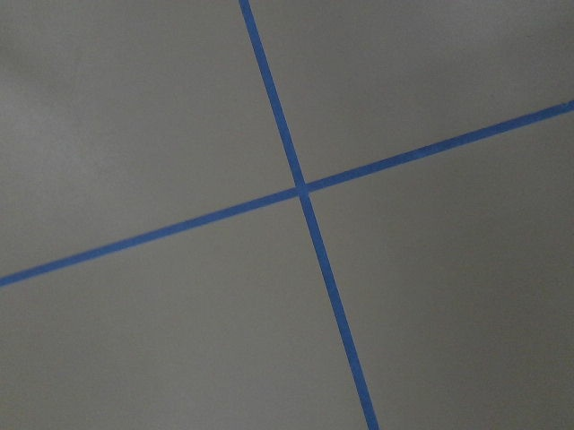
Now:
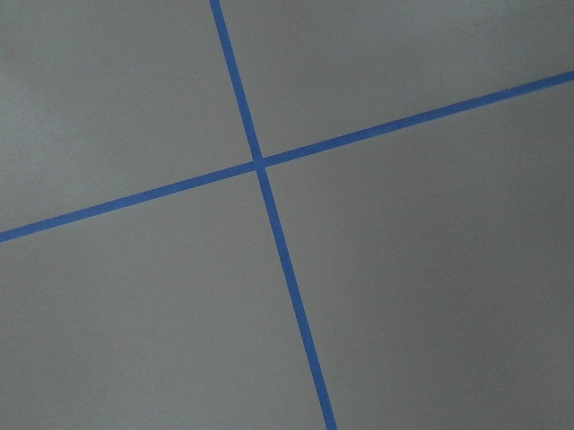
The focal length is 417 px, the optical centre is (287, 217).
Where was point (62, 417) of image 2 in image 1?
[76, 408]
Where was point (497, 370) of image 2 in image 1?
[525, 372]
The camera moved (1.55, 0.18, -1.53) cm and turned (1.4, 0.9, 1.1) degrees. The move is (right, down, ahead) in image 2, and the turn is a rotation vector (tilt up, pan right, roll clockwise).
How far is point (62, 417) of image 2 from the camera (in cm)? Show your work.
Match in image 1: (76, 408)
Lens distortion: small
Without the rotation = (76, 408) rotated by (-1.4, -0.9, -1.1) degrees = (69, 426)
Disparity in y = 426 - 417 = 9 px, too small to triangulate
Estimated depth ~ 41.7 cm
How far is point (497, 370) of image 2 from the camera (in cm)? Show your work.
Match in image 1: (525, 372)
Lens distortion: small
Without the rotation = (525, 372) rotated by (-1.4, -0.9, -1.1) degrees = (522, 378)
Disparity in x = 522 - 497 = 25 px
Pixels from centre = 522 - 287 = 235 px
Depth = (focal length * move right - pixels from centre * move ahead) / disparity = (417 * 1.55 - 235 * (-1.53)) / 25 = (646.35 - (-359.55)) / 25 = 1005.9 / 25 = 40.2 cm
